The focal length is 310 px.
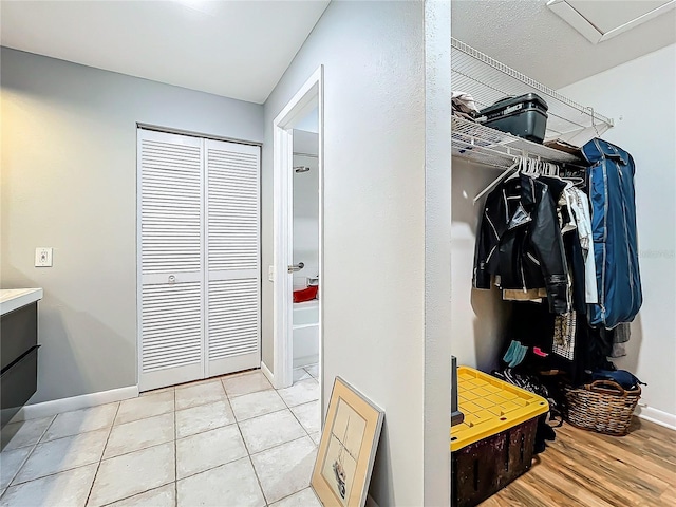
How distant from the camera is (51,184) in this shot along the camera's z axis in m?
2.05

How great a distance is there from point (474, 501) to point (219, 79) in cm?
298

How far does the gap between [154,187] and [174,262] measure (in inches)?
23.7

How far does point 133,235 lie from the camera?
7.55 feet

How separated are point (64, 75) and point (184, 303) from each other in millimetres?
1763

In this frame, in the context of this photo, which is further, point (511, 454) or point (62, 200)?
point (62, 200)

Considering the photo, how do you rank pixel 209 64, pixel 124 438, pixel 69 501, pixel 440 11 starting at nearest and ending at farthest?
pixel 440 11 → pixel 69 501 → pixel 124 438 → pixel 209 64

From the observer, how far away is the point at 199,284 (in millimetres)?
2557

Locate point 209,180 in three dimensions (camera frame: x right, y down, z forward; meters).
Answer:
(-1.07, -0.61, 2.57)

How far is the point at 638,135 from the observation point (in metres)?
2.04

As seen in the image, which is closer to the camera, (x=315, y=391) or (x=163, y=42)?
(x=163, y=42)

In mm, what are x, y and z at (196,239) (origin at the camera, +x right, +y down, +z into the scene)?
(-1164, -118, 2539)

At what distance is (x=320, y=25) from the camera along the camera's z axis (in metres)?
1.69

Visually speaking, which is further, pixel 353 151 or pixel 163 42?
pixel 163 42

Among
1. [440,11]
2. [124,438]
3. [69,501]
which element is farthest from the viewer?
[124,438]

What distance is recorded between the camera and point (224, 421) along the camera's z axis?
1.97 m

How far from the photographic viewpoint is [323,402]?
5.54ft

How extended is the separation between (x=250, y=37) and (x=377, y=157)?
1288mm

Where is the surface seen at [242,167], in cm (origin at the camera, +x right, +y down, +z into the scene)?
(-84, -76, 271)

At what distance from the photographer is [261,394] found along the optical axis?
234 centimetres

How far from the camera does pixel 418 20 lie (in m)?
1.02

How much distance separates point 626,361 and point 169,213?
11.5 ft

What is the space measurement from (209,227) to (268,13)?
1.58 meters
